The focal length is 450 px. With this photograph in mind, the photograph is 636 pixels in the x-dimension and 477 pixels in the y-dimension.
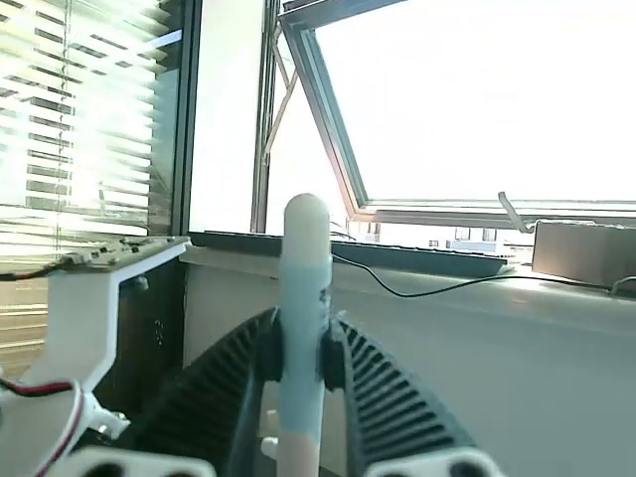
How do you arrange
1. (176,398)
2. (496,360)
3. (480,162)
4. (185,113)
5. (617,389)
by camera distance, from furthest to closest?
(480,162) > (185,113) > (496,360) > (617,389) > (176,398)

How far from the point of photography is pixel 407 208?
98.0cm

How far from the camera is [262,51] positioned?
856 mm

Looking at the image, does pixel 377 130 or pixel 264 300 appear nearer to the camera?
pixel 264 300

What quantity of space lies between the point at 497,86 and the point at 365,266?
19.46 inches

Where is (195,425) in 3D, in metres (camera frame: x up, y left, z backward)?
(-0.035, 0.025, -0.084)

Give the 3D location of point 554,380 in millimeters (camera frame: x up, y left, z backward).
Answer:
(-126, -200, -401)

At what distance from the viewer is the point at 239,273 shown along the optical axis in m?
0.659

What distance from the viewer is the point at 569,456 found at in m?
0.395

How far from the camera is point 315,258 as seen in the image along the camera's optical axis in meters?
0.115

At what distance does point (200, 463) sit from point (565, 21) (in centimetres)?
79.5

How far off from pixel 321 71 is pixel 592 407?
2.532ft

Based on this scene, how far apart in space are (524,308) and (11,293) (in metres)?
0.633

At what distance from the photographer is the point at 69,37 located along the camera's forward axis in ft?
2.050

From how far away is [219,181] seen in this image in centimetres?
80.2

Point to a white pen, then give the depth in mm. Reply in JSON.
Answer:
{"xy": [303, 258], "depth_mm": 115}

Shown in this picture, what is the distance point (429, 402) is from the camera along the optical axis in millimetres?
92
